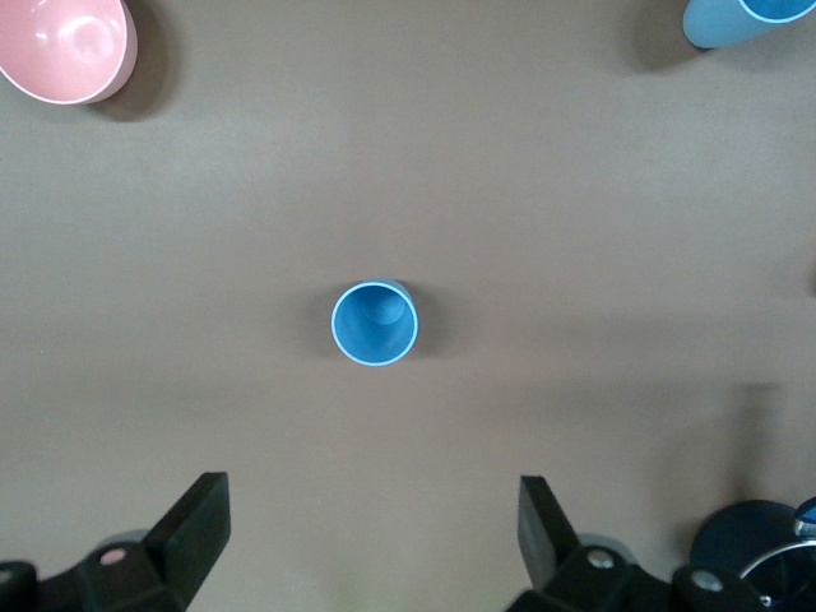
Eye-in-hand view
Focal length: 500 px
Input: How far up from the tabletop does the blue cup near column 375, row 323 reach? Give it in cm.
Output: 9 centimeters
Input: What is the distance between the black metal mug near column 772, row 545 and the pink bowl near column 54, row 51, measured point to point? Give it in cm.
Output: 90 centimeters
